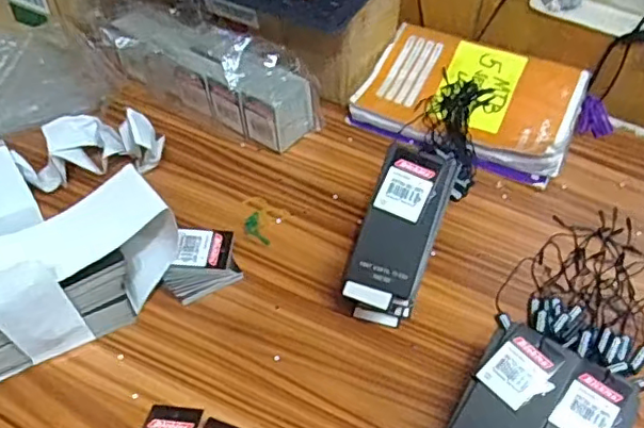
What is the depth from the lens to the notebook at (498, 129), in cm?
59.9
